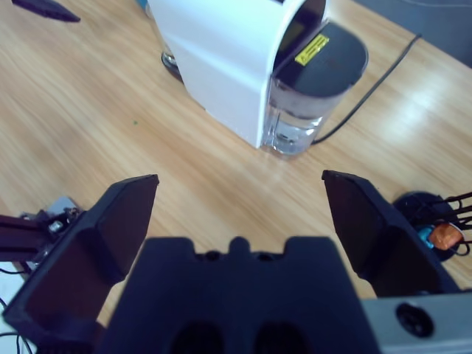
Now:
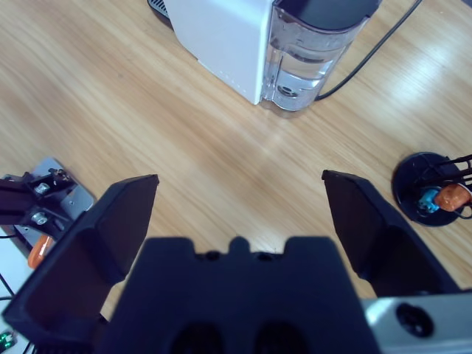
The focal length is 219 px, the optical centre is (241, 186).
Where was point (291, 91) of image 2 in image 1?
[288, 138]
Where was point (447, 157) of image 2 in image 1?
[439, 196]
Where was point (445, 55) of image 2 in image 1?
[430, 101]
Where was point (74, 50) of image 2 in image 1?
[94, 99]
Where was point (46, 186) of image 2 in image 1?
[60, 224]
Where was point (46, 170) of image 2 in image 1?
[60, 209]
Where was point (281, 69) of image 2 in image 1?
[279, 121]
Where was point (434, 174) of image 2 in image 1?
[428, 212]
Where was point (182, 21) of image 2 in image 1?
[192, 79]
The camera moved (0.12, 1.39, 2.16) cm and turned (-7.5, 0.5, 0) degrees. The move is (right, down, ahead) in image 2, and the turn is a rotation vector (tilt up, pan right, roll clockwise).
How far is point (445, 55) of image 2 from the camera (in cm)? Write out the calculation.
Match in image 1: (430, 101)
Lens distortion: too large to triangulate
Depth by eye ≈ 35.8 cm
